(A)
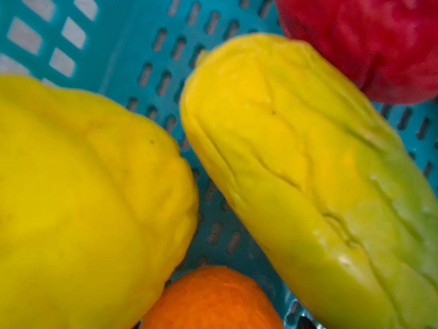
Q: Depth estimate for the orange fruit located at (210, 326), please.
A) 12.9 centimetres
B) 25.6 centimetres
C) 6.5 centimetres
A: C
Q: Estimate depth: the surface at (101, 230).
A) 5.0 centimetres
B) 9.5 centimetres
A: A
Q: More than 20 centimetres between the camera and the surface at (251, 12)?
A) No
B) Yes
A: A
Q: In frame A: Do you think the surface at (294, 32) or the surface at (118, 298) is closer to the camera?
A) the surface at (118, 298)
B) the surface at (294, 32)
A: A
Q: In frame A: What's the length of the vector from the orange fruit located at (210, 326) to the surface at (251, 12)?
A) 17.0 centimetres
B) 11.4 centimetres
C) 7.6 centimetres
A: B
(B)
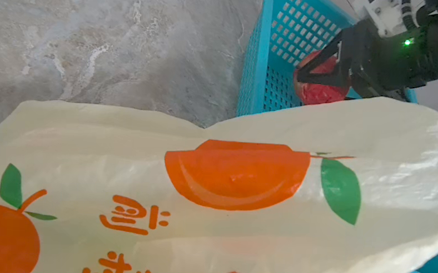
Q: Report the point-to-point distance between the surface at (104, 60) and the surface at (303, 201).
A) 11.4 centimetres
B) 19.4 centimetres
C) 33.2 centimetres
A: C
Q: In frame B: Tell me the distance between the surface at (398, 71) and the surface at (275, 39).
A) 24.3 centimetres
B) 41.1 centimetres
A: A
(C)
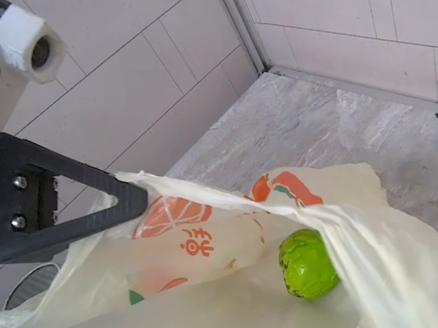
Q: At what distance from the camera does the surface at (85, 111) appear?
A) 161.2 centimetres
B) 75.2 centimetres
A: B
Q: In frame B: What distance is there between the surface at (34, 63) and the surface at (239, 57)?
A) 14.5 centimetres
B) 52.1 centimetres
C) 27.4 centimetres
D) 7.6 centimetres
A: C
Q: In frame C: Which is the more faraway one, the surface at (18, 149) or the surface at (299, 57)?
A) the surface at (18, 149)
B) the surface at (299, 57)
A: B
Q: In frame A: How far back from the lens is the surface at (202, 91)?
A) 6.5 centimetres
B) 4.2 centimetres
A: A
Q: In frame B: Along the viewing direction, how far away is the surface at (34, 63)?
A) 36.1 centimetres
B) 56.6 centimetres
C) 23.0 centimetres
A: A
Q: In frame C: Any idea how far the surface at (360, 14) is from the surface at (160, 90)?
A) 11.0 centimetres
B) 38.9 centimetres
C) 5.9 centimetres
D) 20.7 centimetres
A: B
